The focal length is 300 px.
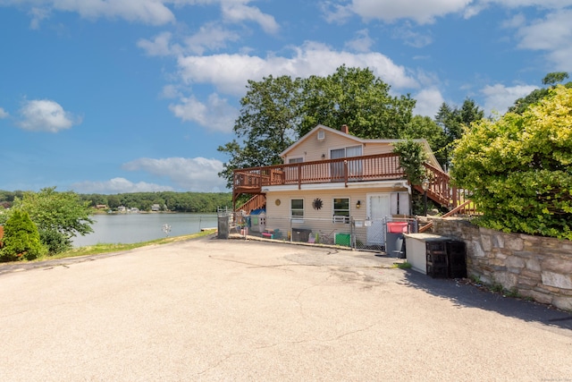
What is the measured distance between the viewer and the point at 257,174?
20312 millimetres

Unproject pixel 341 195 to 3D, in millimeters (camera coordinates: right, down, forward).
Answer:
(2923, 234, 15672)

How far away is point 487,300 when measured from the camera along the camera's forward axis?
556 cm

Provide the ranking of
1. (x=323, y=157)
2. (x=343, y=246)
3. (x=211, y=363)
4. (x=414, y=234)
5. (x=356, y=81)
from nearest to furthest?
(x=211, y=363) → (x=414, y=234) → (x=343, y=246) → (x=323, y=157) → (x=356, y=81)

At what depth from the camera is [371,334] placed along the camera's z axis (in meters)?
4.12

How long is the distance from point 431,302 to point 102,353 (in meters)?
5.19

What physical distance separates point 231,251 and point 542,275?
9.33m

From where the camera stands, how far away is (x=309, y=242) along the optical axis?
1535 centimetres

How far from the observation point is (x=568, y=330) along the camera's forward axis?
13.9ft

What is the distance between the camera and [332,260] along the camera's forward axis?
31.7 feet

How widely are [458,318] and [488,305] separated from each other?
103cm

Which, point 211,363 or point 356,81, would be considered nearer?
point 211,363

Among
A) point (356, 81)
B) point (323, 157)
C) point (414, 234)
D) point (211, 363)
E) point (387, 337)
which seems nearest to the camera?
point (211, 363)

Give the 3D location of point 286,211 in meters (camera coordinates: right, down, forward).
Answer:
(0.03, 1.22, 17.81)

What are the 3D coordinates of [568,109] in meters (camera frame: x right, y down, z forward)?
(4.92, -1.41, 5.21)

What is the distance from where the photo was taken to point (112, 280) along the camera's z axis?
24.3 ft

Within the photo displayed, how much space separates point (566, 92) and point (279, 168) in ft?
45.5

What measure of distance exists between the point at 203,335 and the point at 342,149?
578 inches

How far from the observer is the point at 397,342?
12.7 feet

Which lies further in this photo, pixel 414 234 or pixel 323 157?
pixel 323 157

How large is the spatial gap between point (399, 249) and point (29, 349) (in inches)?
384

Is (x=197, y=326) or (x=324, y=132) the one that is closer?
(x=197, y=326)

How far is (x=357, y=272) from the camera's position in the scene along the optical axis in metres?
7.90
